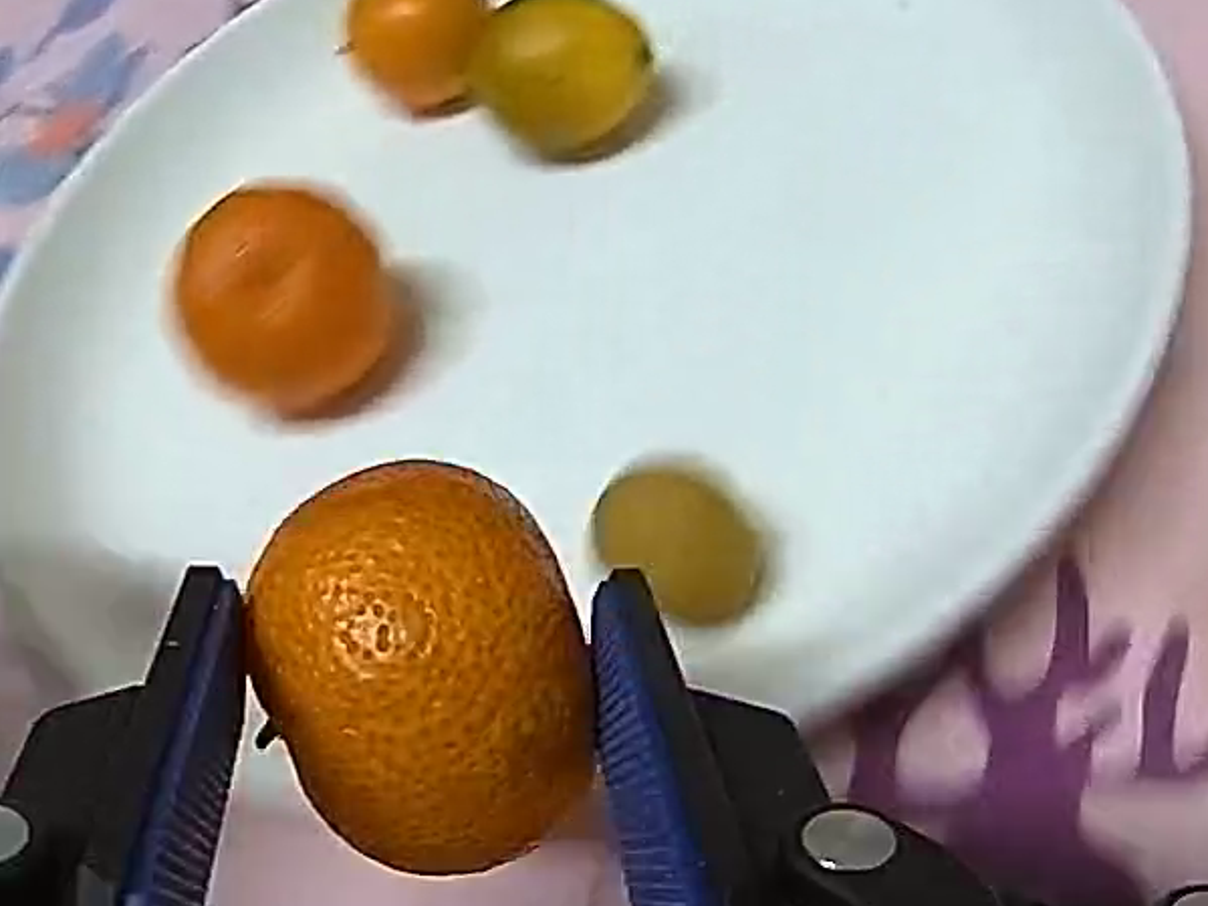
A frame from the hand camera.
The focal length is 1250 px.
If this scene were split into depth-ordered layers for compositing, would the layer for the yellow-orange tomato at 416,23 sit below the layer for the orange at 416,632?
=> Yes
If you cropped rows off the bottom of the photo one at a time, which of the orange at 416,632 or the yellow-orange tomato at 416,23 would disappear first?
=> The orange
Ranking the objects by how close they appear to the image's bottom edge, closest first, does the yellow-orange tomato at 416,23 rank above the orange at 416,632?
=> No
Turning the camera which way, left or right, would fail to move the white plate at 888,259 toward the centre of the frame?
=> Left
